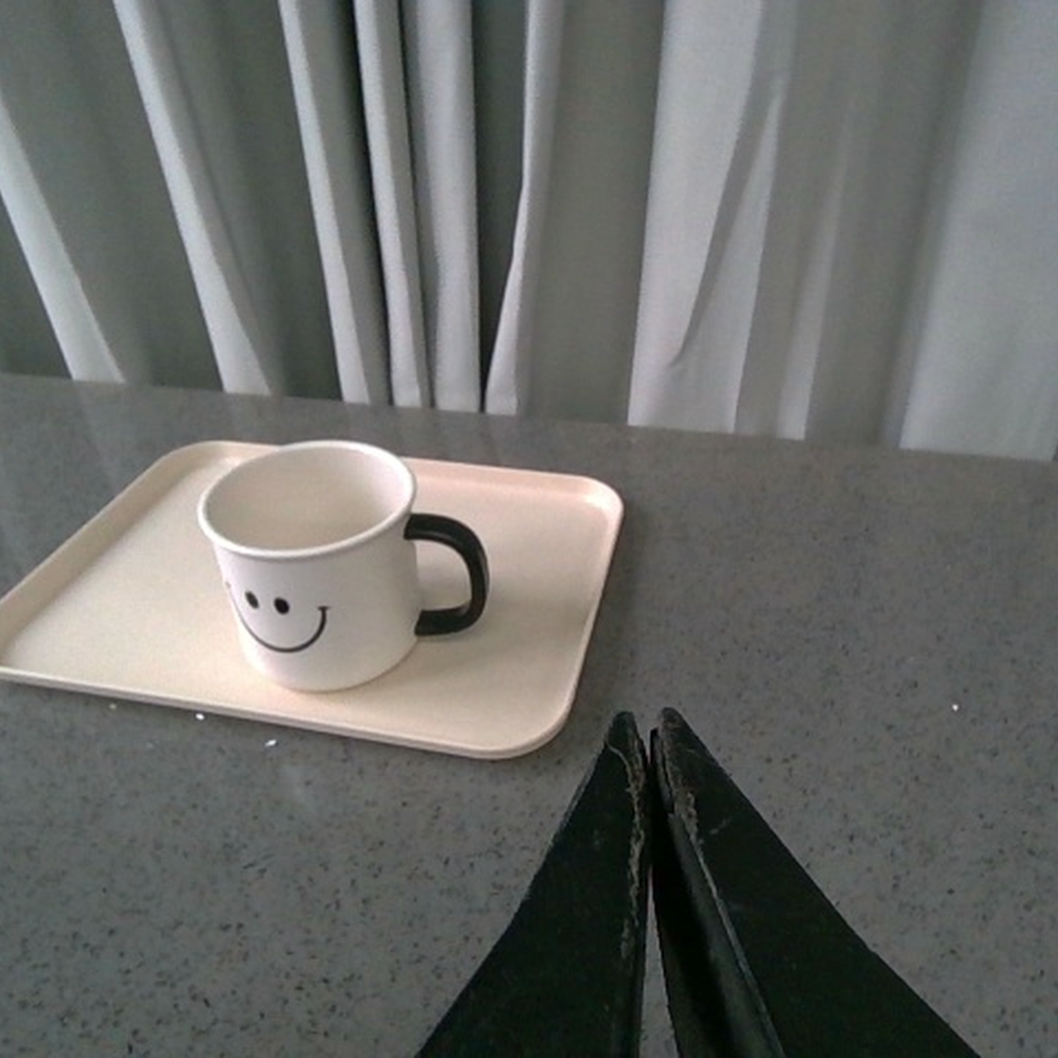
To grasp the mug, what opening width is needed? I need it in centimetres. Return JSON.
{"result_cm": 10.4}
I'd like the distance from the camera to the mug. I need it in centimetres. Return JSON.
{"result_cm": 44.1}
